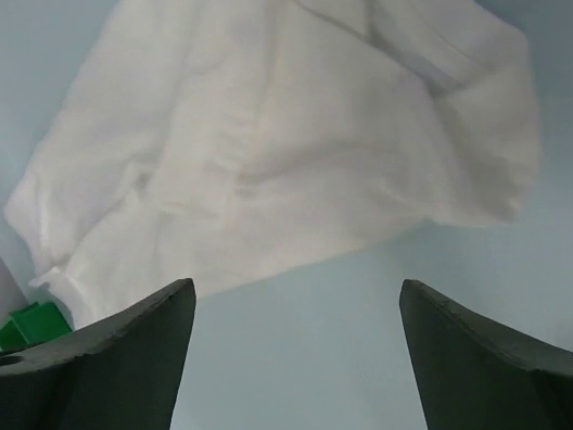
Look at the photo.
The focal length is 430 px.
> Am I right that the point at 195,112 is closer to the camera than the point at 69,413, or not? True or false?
false
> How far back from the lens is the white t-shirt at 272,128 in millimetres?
264 mm
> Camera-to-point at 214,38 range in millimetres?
268 mm
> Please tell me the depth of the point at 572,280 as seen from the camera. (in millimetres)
190 mm
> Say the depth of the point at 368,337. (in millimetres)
282 mm
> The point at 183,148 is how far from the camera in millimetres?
318 mm
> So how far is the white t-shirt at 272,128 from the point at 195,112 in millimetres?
66 mm
